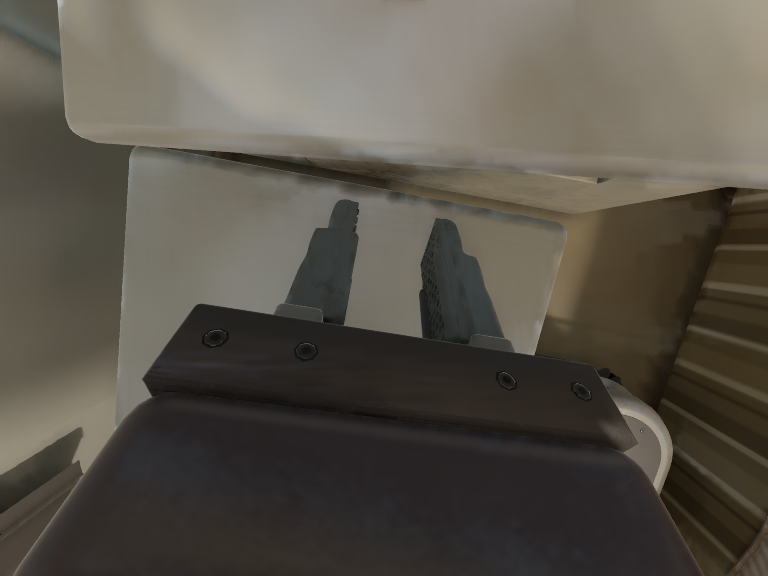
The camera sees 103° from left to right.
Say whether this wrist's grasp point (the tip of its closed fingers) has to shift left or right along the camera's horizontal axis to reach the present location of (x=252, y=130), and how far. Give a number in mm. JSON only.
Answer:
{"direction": "left", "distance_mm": 63}

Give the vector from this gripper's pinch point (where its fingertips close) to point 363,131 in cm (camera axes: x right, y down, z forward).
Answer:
(-1.3, -4.2, -1.8)

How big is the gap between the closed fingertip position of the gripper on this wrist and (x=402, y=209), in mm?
89

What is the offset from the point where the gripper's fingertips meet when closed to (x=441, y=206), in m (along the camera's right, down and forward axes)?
(0.040, -0.036, 0.081)

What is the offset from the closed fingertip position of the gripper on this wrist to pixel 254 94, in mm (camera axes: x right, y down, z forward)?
(-61, -59, -17)

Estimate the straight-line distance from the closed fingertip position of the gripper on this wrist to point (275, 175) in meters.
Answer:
0.138

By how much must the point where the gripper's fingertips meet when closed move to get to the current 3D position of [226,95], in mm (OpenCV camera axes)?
(-74, -59, -16)

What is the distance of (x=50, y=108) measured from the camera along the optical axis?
1.216 ft

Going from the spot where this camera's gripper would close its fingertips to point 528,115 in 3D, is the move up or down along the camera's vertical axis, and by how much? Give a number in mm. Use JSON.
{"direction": "up", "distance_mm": 46}

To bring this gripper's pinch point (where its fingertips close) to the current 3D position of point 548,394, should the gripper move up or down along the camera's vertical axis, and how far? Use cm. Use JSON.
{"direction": "down", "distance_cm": 4.9}

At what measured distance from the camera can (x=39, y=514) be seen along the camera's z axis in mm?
420

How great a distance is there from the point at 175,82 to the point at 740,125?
0.239 m

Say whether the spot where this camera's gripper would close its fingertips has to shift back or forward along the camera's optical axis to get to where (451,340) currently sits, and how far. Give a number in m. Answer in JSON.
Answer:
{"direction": "back", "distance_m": 0.062}

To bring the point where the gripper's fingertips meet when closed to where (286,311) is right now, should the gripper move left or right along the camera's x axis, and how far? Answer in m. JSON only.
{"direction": "left", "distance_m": 0.029}

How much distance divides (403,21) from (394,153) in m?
0.051

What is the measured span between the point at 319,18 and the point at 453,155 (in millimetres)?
80

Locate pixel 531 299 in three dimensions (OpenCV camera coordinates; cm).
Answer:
(11.5, 0.9, 23.6)

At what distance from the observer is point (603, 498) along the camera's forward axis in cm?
5.0

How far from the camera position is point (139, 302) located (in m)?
0.259

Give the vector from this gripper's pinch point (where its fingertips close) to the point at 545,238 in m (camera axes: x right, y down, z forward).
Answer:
(0.118, -0.011, 0.077)
